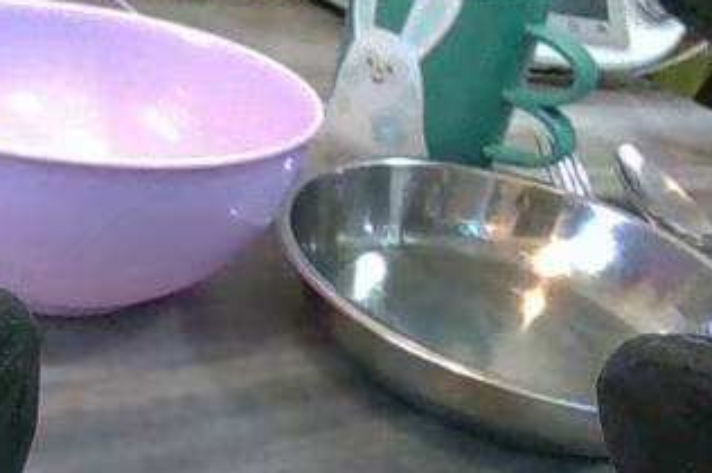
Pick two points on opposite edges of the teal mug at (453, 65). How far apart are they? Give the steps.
Real size ≈ 9.5 cm
Edge pixels: (345, 42), (582, 94)
Apparent size = √((582 - 345)² + (94 - 42)²) = 243 px
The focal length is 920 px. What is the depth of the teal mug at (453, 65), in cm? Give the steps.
Distance = focal length · real size / apparent size = 920 · 9.5 / 243 = 36.0 cm
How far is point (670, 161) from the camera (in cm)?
53.9
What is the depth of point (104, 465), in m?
0.217
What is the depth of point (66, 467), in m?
0.214
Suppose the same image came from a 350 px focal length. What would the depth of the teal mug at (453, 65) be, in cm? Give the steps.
Distance = focal length · real size / apparent size = 350 · 9.5 / 243 = 13.7 cm
